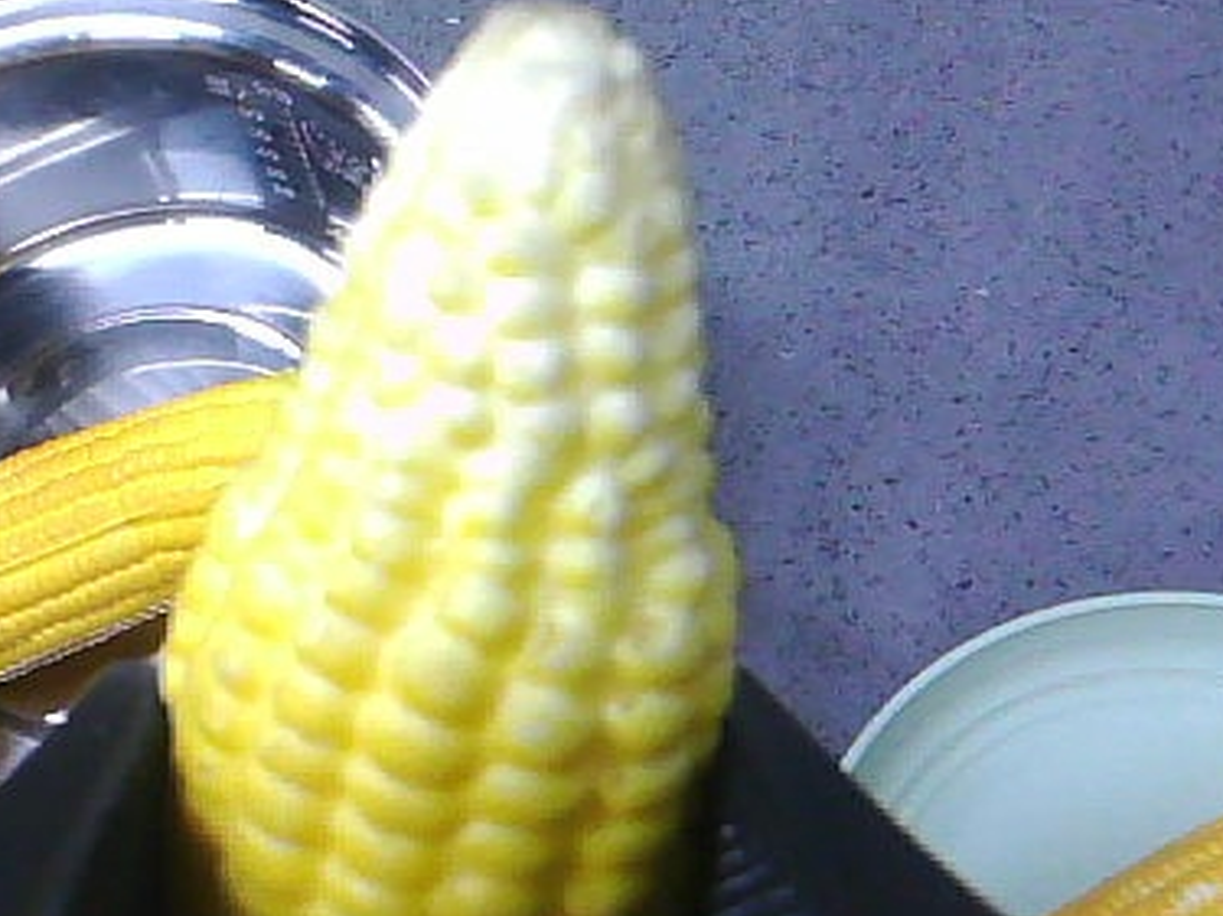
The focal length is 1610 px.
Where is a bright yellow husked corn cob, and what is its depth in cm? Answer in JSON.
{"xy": [451, 630], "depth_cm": 9.3}
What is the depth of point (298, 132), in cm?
42.1
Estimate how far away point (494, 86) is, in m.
0.093
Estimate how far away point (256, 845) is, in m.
0.099
